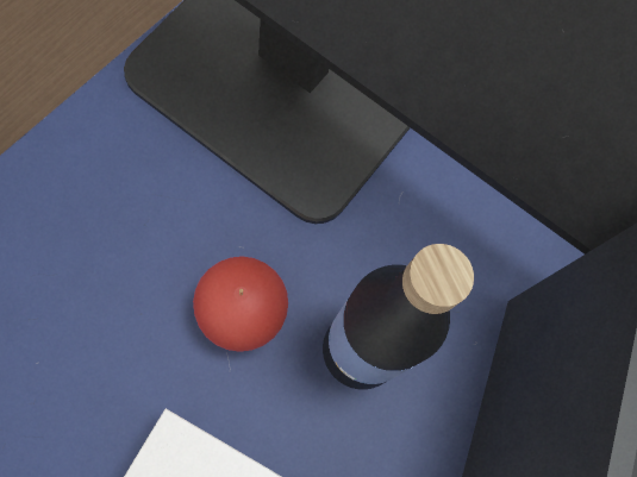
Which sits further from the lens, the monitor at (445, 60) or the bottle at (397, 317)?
The monitor.
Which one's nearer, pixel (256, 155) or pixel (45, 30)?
Pixel (256, 155).
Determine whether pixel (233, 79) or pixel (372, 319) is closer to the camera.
Pixel (372, 319).
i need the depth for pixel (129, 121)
23.4 inches.
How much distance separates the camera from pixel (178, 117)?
23.2 inches.
